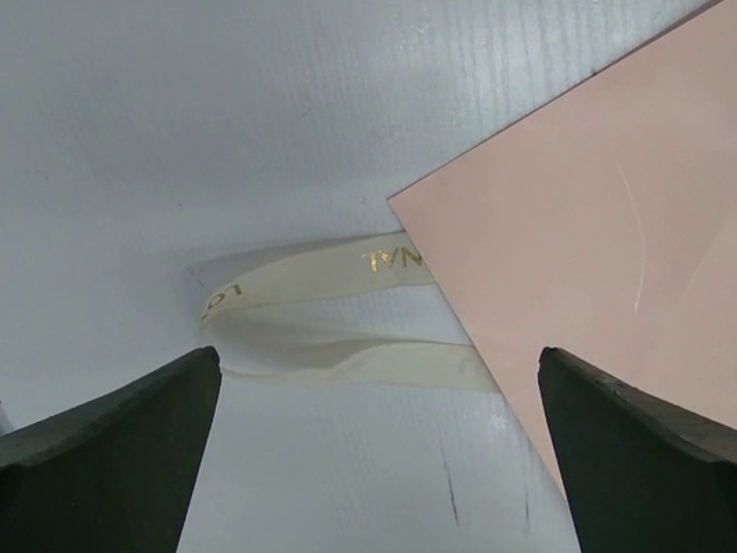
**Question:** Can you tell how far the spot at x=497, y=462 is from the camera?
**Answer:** About 28.5 centimeters.

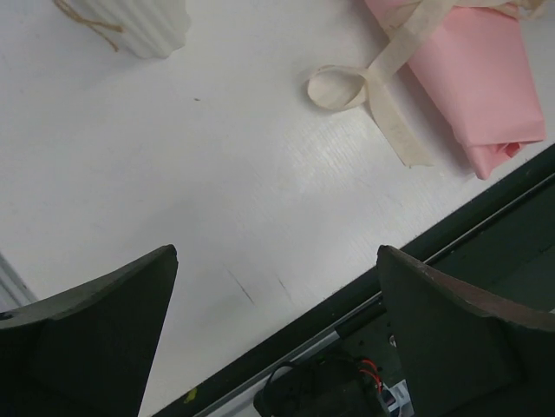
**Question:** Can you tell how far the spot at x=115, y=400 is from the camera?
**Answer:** About 9.5 centimeters.

